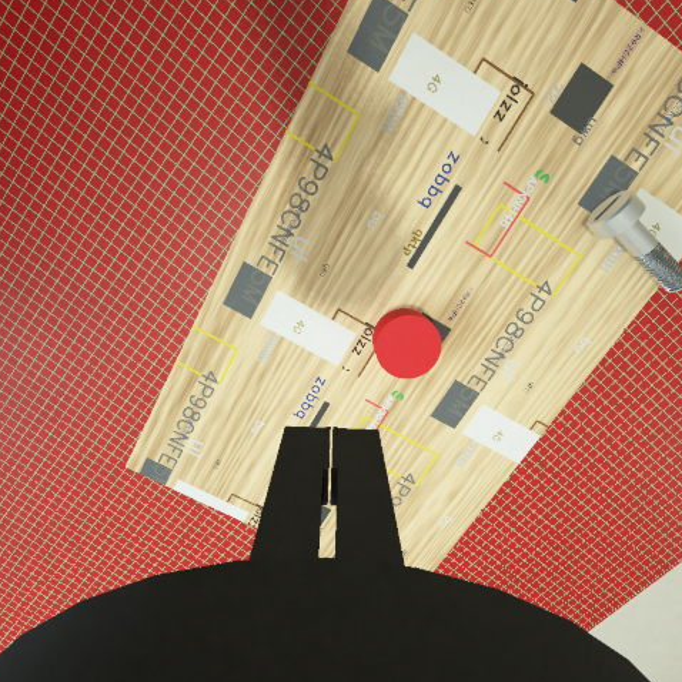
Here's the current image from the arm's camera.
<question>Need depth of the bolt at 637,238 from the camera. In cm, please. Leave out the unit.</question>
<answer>35.1</answer>
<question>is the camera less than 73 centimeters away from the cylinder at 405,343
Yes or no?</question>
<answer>Yes.</answer>
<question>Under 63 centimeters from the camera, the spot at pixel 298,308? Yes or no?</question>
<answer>Yes.</answer>
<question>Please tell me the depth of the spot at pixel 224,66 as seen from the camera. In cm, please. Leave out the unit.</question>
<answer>34.0</answer>
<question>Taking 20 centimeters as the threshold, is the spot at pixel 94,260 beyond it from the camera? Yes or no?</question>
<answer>Yes.</answer>
